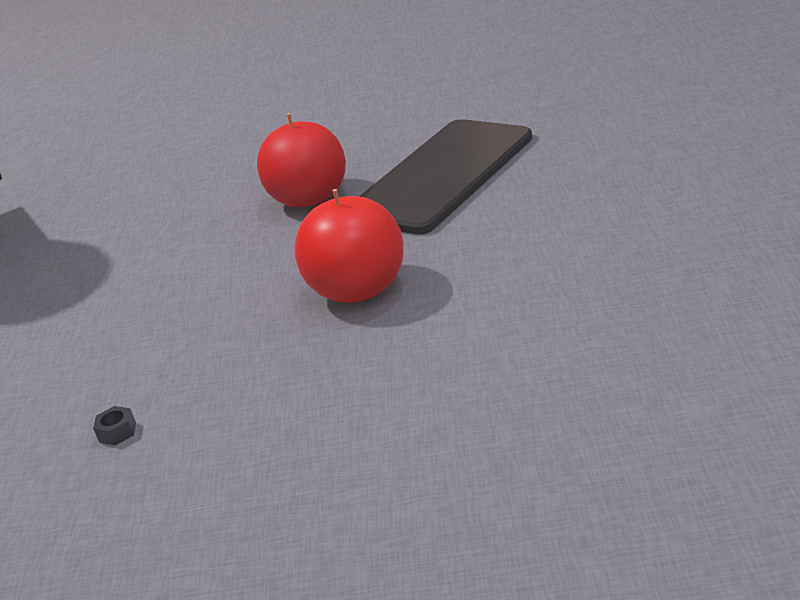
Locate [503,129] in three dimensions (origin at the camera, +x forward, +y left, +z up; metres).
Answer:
(0.815, -0.075, 0.124)

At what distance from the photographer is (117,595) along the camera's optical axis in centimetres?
50.4

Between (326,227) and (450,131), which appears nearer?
(326,227)

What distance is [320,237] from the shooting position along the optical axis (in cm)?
63.9

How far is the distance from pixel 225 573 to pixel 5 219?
466mm

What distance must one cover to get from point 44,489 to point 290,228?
0.861 ft

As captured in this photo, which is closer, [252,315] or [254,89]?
[252,315]

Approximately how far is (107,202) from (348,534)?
1.446ft

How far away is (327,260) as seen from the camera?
63.7 centimetres

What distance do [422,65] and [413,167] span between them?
0.698 feet

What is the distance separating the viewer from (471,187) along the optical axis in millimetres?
754

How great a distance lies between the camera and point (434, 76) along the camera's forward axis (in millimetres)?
947

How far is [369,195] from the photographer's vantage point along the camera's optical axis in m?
0.768

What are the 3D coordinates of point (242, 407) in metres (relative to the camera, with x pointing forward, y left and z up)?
(0.605, 0.085, -0.058)

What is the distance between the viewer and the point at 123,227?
81.6cm

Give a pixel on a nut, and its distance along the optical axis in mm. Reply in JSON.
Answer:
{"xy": [114, 425], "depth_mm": 595}

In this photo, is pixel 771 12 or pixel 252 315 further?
pixel 771 12

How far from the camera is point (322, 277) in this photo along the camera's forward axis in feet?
2.110
